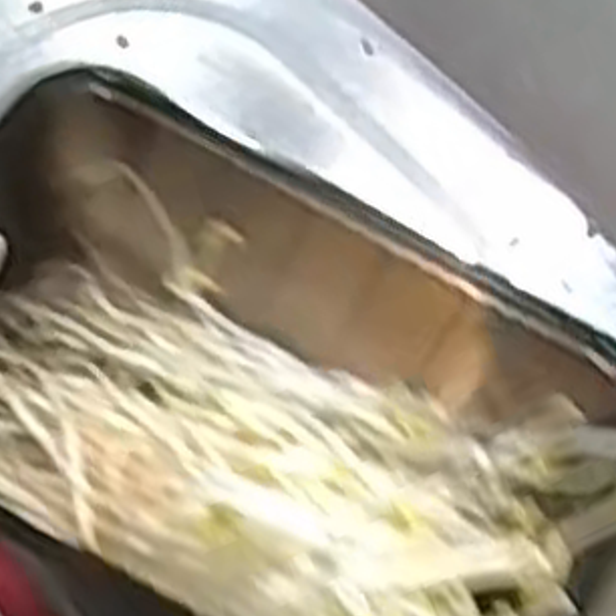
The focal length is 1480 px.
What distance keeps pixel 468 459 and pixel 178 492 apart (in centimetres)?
7.5

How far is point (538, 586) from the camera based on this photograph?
0.348 meters

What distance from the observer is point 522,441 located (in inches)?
15.24

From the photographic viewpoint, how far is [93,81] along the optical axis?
14.64 inches

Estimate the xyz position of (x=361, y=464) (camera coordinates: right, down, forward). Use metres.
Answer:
(0.014, 0.041, 0.391)

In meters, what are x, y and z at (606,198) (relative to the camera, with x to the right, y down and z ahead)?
(0.114, -0.042, 0.575)

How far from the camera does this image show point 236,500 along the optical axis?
36.1 centimetres

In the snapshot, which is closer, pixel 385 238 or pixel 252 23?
pixel 385 238

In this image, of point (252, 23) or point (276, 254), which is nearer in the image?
point (276, 254)

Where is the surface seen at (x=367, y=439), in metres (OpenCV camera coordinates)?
(0.016, 0.035, 0.397)

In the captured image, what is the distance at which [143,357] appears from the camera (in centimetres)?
40.0

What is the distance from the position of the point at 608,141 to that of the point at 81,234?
0.239 m

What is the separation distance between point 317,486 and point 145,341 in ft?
0.207

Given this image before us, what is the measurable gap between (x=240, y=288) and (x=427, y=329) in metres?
0.053

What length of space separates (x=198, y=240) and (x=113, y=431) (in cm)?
5.6

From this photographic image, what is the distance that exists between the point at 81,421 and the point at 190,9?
198mm

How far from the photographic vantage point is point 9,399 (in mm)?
385

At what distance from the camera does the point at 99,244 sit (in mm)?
408

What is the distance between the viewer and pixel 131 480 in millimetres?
367

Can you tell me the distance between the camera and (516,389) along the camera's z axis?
15.40 inches
